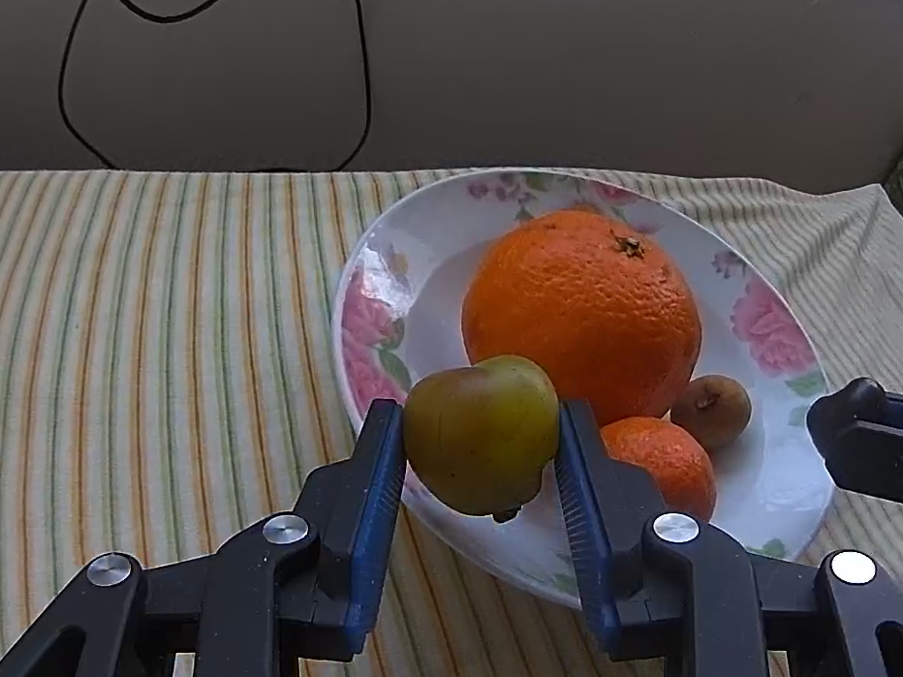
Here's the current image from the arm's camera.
Input: Would a robot that picked up the brown fruit at x=713, y=410 and carried it to the green-yellow fruit at x=483, y=446 need to move it farther from the camera or closer to the camera?
Output: Closer.
Input: Seen from the camera, does the green-yellow fruit at x=483, y=446 have to move closer or farther to get over to the flowered white plate at x=387, y=289?
Output: Farther.
Input: Hey, the place where the striped cloth at x=57, y=318 is: how would the green-yellow fruit at x=483, y=446 have to move to get there, in the camera's left/right, up/down and forward/back?
Output: Left by 146 mm, up by 15 mm, forward by 61 mm.
Input: Which way, left or right, should the striped cloth at x=57, y=318 be dragged across the image to reach the brown fruit at x=713, y=410?
Output: Right.
Input: To bring the flowered white plate at x=387, y=289 to the striped cloth at x=57, y=318, is the motion to the right or to the left in the image?
Output: Left.
Input: Up or down: where is the flowered white plate at x=387, y=289 in the image relative to the green-yellow fruit at x=483, y=446?
Output: Up.
